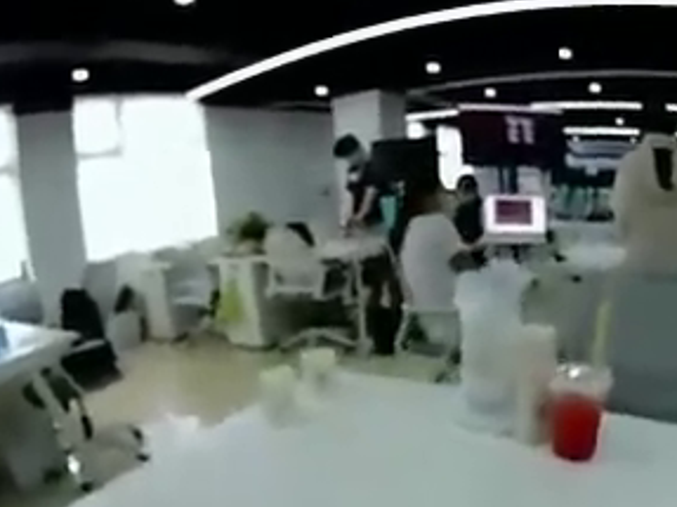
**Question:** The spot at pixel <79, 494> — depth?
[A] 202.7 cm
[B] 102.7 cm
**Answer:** A

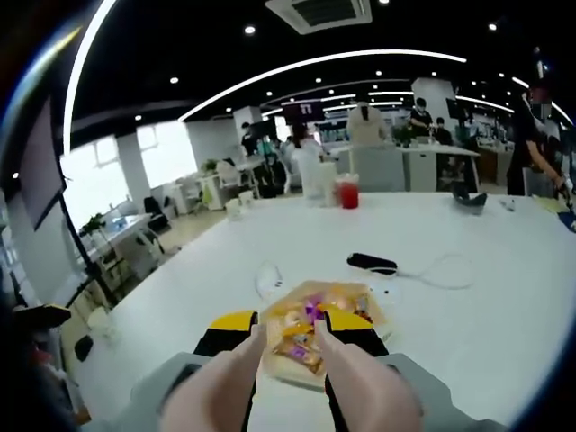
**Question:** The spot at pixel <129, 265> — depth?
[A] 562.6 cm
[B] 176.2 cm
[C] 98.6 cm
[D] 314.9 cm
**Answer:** B

